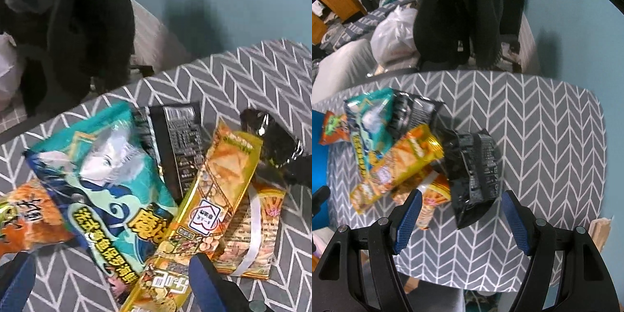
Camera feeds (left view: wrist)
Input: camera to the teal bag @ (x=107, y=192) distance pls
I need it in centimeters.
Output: 19.7 cm
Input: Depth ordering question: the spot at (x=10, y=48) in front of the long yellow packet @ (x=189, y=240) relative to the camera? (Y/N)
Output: N
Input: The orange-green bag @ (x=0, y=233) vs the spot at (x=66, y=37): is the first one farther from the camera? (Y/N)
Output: N
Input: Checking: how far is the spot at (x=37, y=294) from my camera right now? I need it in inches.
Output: 7.6 in
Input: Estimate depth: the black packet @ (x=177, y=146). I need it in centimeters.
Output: 23.3 cm
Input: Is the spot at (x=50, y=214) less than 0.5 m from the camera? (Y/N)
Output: Y
